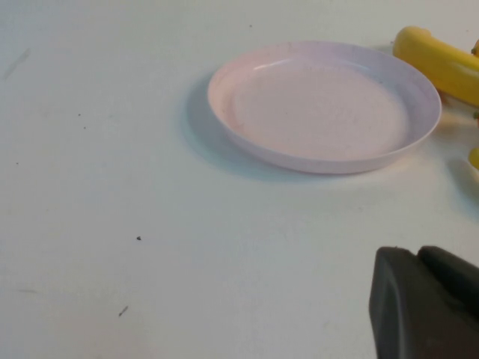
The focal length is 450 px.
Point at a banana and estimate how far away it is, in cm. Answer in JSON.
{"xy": [441, 63], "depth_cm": 38.6}
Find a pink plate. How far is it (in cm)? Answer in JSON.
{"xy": [322, 105], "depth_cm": 38.7}
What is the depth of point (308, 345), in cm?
23.1
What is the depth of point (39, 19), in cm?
52.1
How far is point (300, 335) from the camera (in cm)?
23.5
